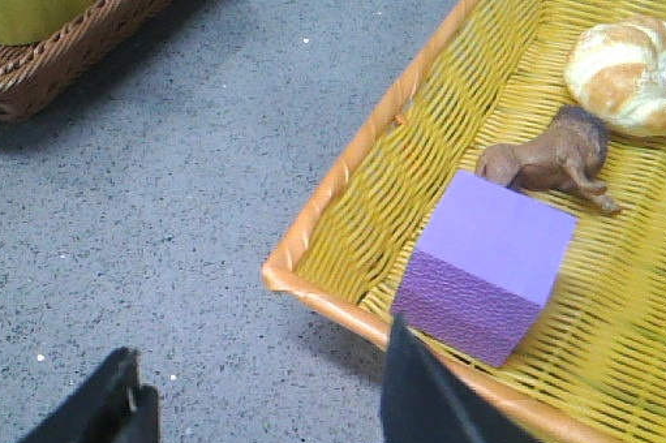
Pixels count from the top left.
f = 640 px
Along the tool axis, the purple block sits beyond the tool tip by 6.5 inches.
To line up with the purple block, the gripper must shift right.
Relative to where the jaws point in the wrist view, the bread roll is 0.5 inches up.
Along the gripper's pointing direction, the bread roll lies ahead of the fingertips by 12.3 inches.
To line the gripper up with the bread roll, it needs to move 8.8 inches right.
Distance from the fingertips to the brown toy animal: 12.8 inches.
